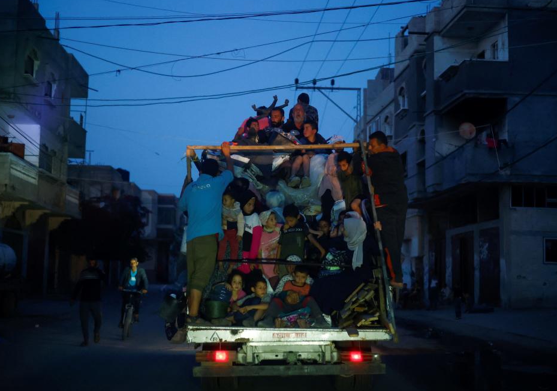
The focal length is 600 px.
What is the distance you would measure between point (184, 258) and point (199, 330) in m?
1.69

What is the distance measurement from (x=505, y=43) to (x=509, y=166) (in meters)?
5.14

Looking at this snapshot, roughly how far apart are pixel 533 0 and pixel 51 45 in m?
21.6

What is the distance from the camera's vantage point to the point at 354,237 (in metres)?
7.24

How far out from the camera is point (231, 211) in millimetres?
8001

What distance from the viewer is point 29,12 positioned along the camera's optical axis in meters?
25.0

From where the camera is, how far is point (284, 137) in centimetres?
990

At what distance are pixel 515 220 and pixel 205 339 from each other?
761 inches

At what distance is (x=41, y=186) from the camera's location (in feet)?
85.8

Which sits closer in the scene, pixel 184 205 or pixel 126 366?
pixel 184 205

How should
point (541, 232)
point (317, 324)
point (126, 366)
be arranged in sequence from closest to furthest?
point (317, 324), point (126, 366), point (541, 232)

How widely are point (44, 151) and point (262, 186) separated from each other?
830 inches

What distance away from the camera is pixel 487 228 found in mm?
24794

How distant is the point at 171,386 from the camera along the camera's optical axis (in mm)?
7409

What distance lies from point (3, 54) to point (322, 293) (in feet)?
72.4

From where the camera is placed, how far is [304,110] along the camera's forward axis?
1129 centimetres

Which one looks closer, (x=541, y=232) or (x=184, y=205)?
(x=184, y=205)

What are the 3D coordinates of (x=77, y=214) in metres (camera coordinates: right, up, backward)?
(-10.56, -0.99, -31.68)

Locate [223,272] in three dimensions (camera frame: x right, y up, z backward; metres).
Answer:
(-0.71, -1.00, -7.84)

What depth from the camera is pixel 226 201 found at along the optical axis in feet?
26.2

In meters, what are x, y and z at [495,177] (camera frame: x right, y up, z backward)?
(8.24, 0.69, -22.77)

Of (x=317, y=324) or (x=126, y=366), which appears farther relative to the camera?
(x=126, y=366)

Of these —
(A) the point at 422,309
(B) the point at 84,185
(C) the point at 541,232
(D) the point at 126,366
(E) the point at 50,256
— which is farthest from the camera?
(B) the point at 84,185
